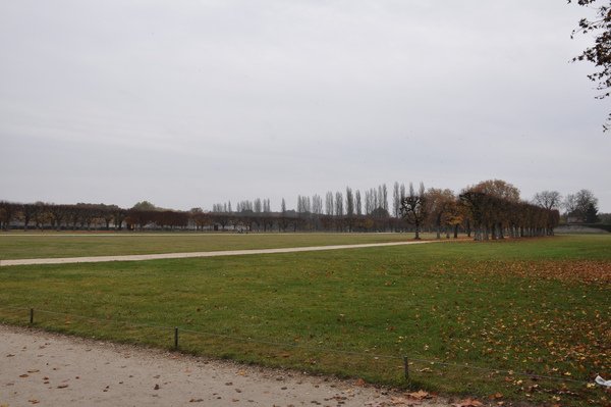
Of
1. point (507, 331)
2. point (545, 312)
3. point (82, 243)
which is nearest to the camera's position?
point (507, 331)

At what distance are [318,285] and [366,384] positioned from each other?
1141 centimetres

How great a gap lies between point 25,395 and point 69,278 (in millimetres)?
14985

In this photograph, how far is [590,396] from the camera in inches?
307

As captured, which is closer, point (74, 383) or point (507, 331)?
point (74, 383)

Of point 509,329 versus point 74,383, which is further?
point 509,329

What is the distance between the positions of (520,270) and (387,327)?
49.9 feet

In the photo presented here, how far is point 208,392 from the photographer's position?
8.18 metres

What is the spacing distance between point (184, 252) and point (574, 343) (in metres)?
30.2

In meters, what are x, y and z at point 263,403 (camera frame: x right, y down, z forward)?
(-0.69, 3.24, 7.61)

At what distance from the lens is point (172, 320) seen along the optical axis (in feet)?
45.5

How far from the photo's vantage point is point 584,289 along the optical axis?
18.4 m

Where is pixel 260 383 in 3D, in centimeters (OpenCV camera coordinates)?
(-85, 334, 873)

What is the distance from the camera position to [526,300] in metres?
16.5

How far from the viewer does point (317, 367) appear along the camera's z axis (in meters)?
9.45

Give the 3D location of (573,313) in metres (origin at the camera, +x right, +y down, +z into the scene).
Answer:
(8.23, 3.37, 14.36)

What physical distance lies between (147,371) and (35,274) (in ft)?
54.4

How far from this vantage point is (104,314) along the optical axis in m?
14.7

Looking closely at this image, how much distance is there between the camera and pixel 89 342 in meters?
11.8

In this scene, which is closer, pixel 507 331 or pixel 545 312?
pixel 507 331

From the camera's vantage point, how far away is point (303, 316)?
46.4 ft

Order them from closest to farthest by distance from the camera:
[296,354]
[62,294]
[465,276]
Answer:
1. [296,354]
2. [62,294]
3. [465,276]

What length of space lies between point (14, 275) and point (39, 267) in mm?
2829
